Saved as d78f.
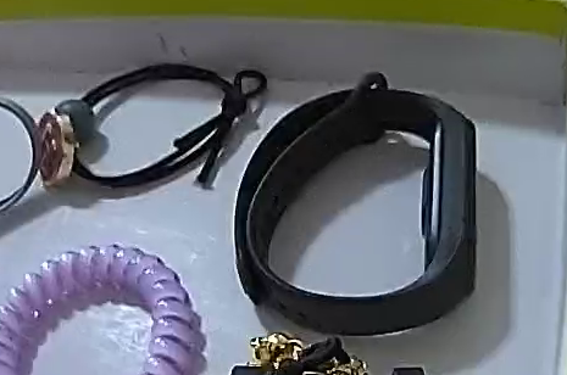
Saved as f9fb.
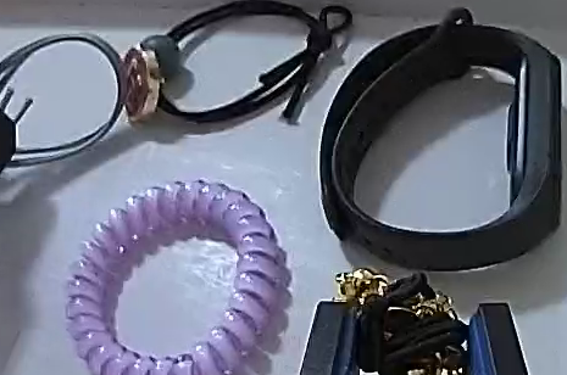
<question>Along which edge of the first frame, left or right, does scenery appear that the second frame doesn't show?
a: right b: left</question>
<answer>a</answer>
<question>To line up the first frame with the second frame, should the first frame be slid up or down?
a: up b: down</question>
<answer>a</answer>
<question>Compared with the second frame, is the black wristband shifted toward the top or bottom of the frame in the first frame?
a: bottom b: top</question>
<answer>a</answer>
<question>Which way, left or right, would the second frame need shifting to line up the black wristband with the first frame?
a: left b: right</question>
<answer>a</answer>
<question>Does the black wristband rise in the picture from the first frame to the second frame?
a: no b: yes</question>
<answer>b</answer>
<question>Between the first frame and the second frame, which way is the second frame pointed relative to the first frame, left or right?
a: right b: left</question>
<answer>b</answer>
